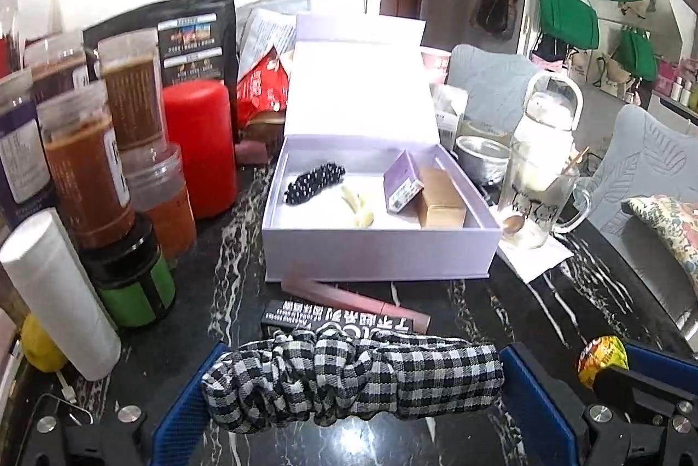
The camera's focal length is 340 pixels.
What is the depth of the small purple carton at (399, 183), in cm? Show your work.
Physical span ≈ 5.6 cm
Edge pixels: (385, 197), (417, 166)
Apparent span = √((417 - 385)² + (197 - 166)²) = 45 px
Distance from the camera = focal length · physical span / apparent span = 340 · 5.6 / 45 = 42.3 cm
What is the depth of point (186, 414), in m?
0.07
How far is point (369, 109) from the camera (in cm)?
46.4
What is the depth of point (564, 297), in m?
0.31
